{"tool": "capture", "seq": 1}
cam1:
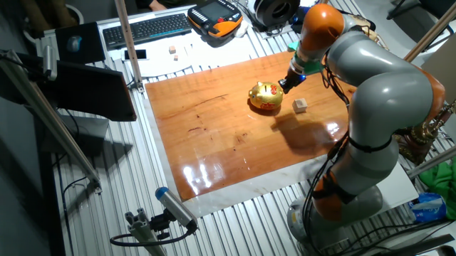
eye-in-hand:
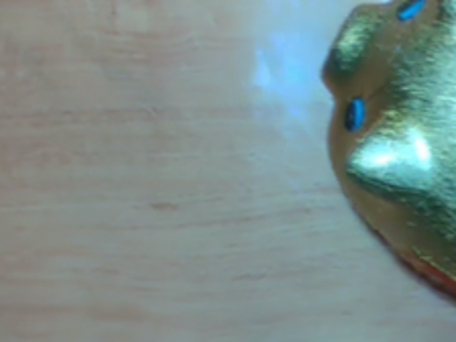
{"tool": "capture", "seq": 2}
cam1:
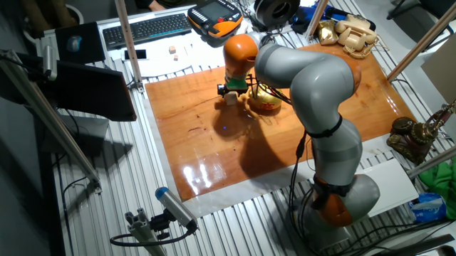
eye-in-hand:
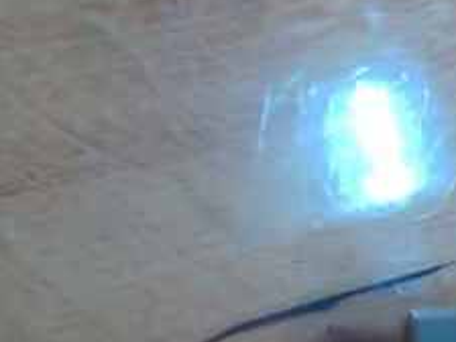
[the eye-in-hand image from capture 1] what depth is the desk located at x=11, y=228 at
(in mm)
457 millimetres
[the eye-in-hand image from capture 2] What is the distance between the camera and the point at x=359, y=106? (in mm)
270 millimetres
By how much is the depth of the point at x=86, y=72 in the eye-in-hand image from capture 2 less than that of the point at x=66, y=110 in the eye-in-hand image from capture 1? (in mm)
171 millimetres
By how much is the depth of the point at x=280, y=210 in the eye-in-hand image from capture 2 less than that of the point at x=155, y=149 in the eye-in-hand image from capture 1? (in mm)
173 millimetres
